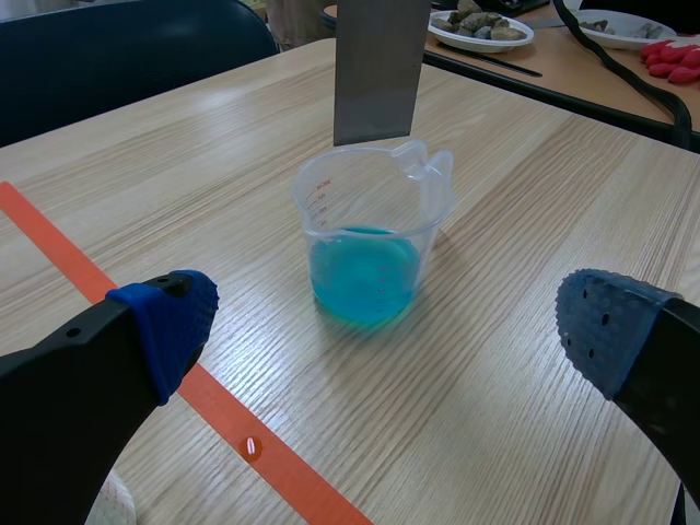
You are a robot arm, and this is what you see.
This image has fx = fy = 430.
(1) How far away does point (89,373) sit from the point where this was shot?
Solution: Depth: 8 cm.
(2) Is point (602,133) farther from the camera than point (326,315)? Return a boolean.
Solution: true
(3) Estimate the distance that separates point (89,104) and point (489,338).
Solution: ~52 cm
